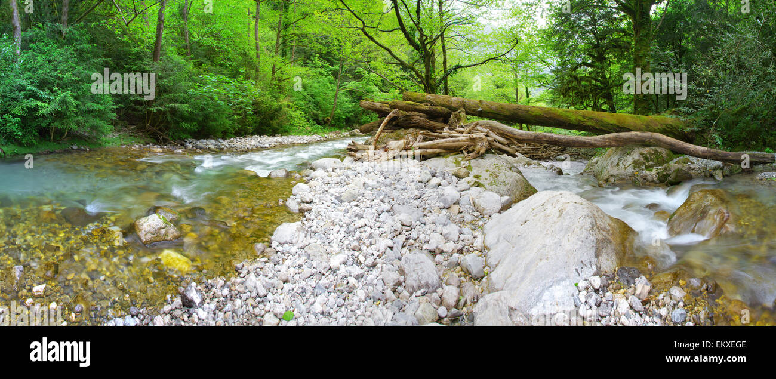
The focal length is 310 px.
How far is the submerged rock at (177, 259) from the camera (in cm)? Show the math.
Endpoints: (158, 255), (191, 268)
Actual size ≈ 40.6 cm
Apparent size = sqrt((191 - 158)^2 + (268 - 255)^2) = 35 px
Depth = focal length * actual size / apparent size = 310 * 40.6 / 35 = 359.6 cm
